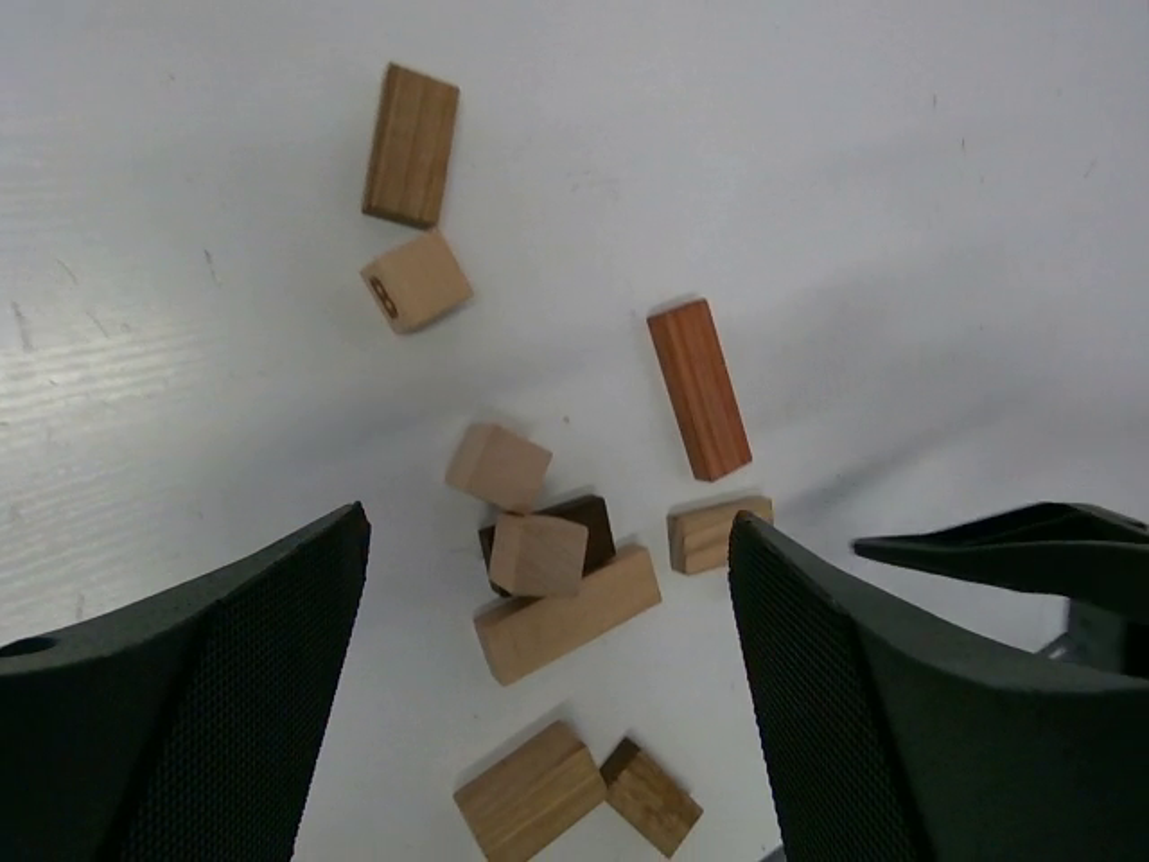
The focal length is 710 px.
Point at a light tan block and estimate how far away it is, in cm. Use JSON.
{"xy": [417, 282], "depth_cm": 27.0}
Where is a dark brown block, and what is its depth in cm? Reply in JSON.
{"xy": [593, 512], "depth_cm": 32.7}
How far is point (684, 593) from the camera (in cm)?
37.0
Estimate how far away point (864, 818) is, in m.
0.08
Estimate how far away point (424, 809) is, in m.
0.31
